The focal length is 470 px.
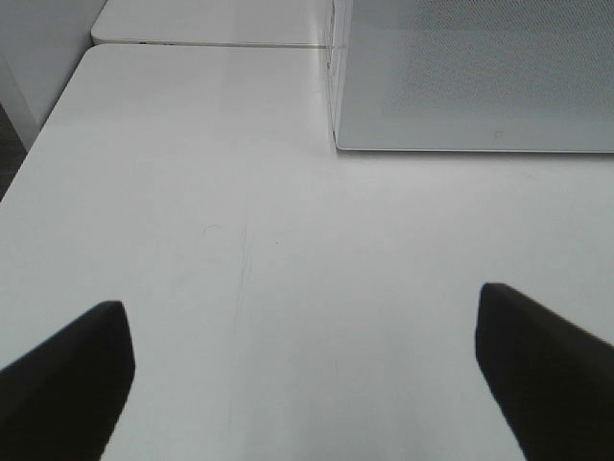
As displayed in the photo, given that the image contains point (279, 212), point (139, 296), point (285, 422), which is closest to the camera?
point (285, 422)

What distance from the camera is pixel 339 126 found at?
507mm

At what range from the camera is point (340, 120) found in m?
0.503

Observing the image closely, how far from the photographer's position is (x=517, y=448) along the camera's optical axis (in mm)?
336

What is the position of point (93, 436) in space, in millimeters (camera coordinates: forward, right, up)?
(100, -44, -48)

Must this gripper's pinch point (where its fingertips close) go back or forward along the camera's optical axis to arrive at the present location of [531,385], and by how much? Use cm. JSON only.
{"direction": "back", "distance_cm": 2.3}

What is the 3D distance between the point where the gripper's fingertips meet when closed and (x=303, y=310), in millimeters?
290

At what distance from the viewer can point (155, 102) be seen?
60.3 cm

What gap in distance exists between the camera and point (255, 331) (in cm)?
39.2

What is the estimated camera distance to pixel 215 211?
0.480 meters

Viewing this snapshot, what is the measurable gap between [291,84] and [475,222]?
12.05 inches

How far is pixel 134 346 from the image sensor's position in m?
0.381

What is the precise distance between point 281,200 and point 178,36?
1.215 ft

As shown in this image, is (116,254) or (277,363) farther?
(116,254)

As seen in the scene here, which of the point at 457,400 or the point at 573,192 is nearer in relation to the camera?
the point at 457,400

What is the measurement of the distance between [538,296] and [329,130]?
0.290m

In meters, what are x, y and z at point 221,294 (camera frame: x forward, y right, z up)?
(0.415, -0.074, -0.074)

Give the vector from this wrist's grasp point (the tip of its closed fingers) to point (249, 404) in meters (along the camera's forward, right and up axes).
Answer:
(0.231, -0.041, -0.112)

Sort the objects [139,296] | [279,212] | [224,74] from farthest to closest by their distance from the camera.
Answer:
1. [224,74]
2. [279,212]
3. [139,296]

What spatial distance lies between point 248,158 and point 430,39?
0.227 meters

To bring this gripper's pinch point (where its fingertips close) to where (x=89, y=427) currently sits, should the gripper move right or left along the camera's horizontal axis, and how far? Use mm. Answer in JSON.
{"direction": "left", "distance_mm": 45}

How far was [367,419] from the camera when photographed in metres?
0.346

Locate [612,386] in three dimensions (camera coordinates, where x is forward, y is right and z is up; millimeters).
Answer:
(75, 48, -28)

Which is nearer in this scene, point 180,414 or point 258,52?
point 180,414

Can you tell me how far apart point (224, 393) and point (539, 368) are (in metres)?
0.303

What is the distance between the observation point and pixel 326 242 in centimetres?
45.7

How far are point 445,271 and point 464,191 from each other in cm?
11.1
